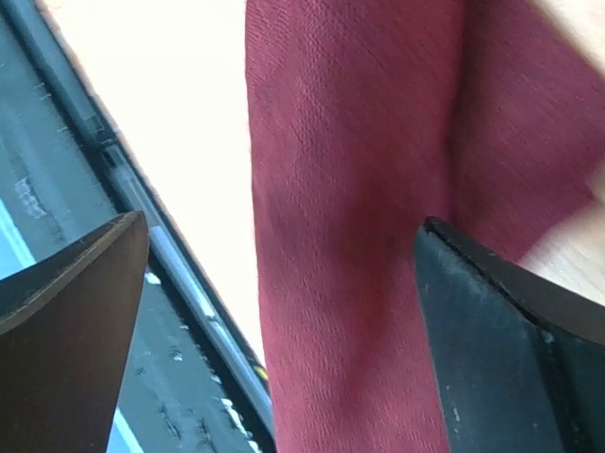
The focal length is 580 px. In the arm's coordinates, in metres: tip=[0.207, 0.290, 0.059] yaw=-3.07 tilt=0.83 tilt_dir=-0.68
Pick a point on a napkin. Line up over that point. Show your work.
Napkin: pixel (346, 108)
Going straight down, the gripper lands at: (297, 213)
Gap right in the picture: about 0.012 m
Gap up in the picture: about 0.030 m
Picture right, in the arm's axes = (cos(yaw), sin(yaw)) = (cos(-3.07), sin(-3.07)) = (-0.997, -0.072)
Picture up, in the arm's axes = (-sin(yaw), cos(yaw)) = (0.072, -0.997)
Move = gap right * picture right + gap up * picture up = 0.012 * (-0.997, -0.072) + 0.030 * (0.072, -0.997) = (-0.010, -0.031) m
Goal = tip + move = (0.207, 0.290) + (-0.010, -0.031) = (0.197, 0.259) m
Length of the move = sqrt((-0.010)^2 + (-0.031)^2) = 0.033 m
Lined up before the move (within 0.02 m)? 0.033 >= 0.02, so no
